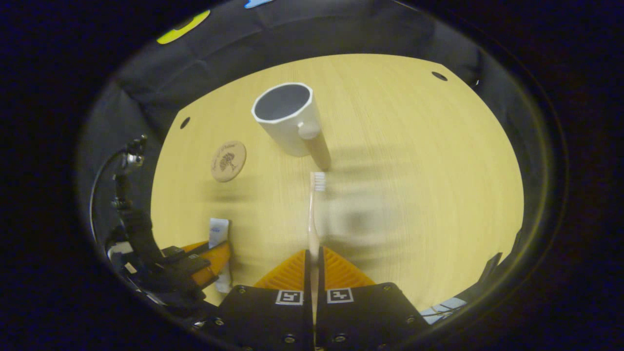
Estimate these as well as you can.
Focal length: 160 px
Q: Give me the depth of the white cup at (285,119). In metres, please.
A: 0.158 metres
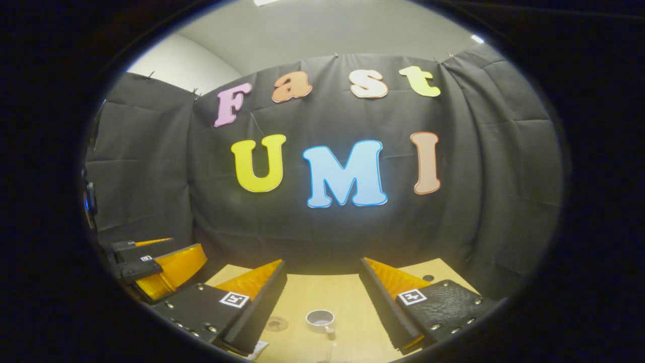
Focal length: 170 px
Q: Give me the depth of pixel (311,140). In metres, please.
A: 0.708 metres
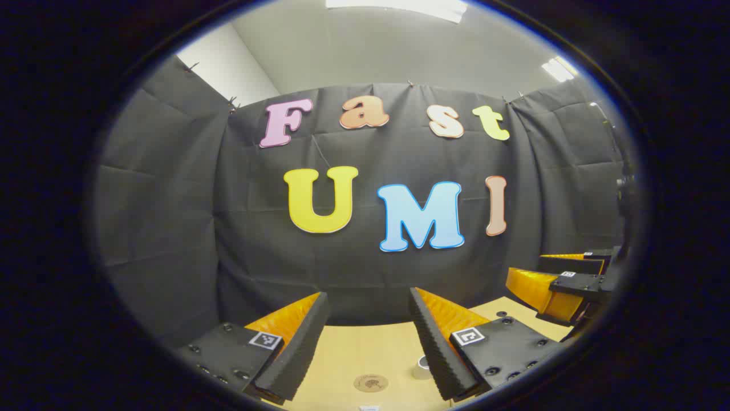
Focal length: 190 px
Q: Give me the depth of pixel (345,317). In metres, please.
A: 0.621 metres
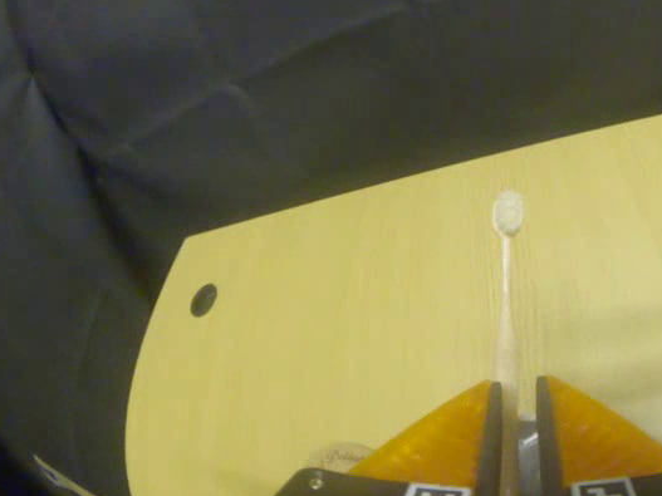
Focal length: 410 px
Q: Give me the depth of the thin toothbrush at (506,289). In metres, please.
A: 0.288 metres
